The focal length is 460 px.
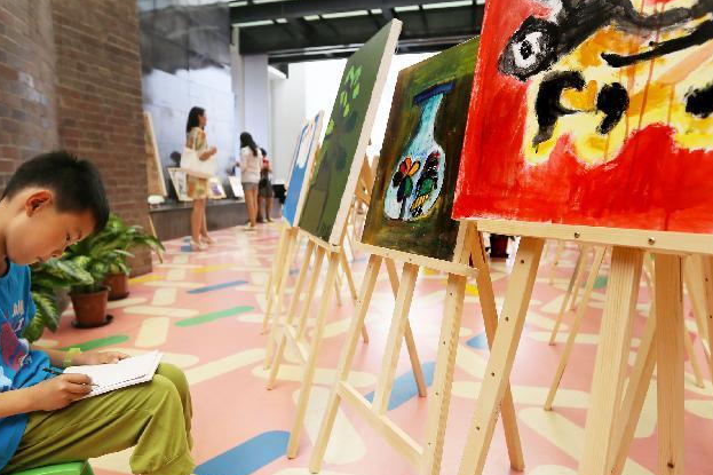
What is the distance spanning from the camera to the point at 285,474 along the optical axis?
139 centimetres

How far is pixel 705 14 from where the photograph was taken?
0.63 metres

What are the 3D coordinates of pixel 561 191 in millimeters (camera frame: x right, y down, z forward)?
(354, -81, 783)

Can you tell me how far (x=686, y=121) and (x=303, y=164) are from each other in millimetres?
2001

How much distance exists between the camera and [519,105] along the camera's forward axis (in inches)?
34.4

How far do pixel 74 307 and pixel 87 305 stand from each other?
0.07 meters

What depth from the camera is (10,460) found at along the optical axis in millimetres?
929

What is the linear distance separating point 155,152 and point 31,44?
3.27 metres

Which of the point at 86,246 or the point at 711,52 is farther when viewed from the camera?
the point at 86,246

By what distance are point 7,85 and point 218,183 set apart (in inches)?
215

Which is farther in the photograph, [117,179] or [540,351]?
[117,179]

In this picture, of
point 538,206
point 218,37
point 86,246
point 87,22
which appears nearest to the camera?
point 538,206

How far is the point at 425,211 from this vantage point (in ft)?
3.95

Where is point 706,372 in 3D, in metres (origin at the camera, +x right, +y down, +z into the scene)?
(1.59, 0.61, 2.09)

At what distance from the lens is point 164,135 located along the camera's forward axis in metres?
6.39

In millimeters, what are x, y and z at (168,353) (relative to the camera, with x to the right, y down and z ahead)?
(-941, 574, 2310)

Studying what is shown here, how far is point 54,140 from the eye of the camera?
10.1ft

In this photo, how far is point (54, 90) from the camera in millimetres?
3139

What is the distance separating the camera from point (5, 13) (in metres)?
2.38

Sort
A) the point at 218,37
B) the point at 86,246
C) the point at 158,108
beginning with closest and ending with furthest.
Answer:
the point at 86,246 → the point at 158,108 → the point at 218,37

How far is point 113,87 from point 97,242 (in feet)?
4.88

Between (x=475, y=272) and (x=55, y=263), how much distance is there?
2.36 meters
